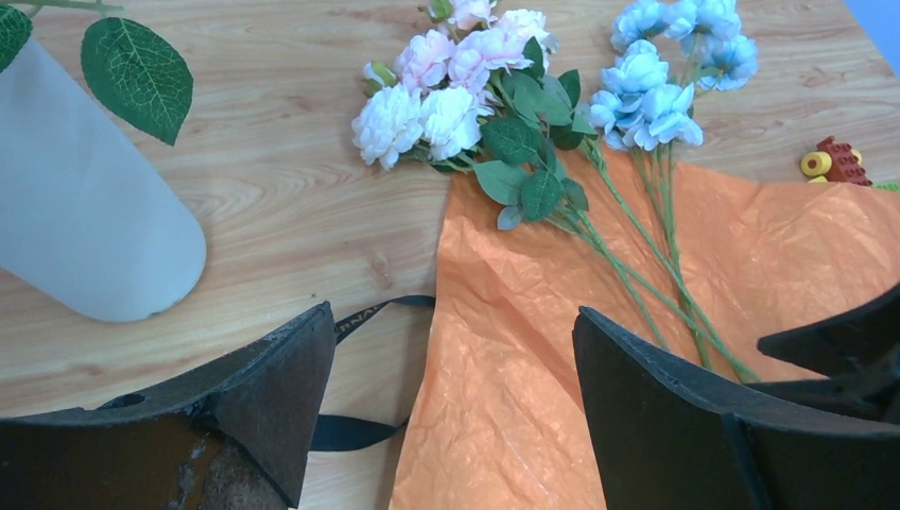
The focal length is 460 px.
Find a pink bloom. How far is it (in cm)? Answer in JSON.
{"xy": [420, 64], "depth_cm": 40.6}
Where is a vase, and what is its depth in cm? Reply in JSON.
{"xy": [101, 233], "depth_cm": 23.7}
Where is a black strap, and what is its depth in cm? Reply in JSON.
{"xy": [342, 435], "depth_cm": 32.7}
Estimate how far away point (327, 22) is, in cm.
46.7
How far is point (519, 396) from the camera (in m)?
0.351
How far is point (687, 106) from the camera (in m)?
0.438
